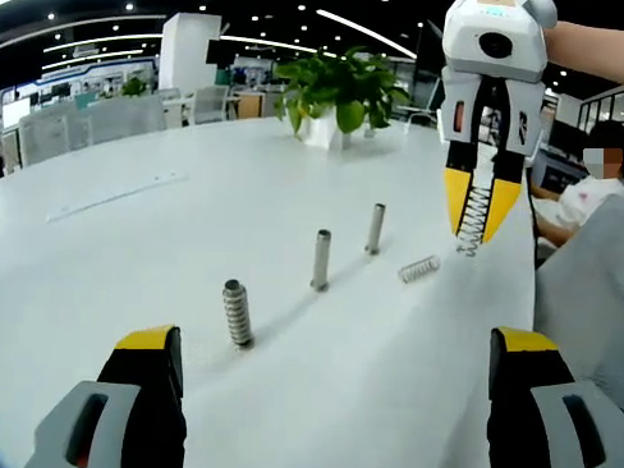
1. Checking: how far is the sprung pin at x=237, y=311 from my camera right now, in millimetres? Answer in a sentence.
The sprung pin at x=237, y=311 is at a depth of 161 mm.
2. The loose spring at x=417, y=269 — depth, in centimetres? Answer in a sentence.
The range from the camera to the loose spring at x=417, y=269 is 26.9 cm.
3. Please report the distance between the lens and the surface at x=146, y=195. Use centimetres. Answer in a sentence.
In this image, the depth of the surface at x=146, y=195 is roughly 38.9 cm.
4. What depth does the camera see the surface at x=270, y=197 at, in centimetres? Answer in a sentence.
The distance between the lens and the surface at x=270, y=197 is 41.4 cm.
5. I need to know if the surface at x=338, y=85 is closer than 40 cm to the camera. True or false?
False
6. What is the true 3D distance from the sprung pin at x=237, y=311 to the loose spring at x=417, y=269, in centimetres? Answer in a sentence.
Between the sprung pin at x=237, y=311 and the loose spring at x=417, y=269, the distance is 19.1 cm.
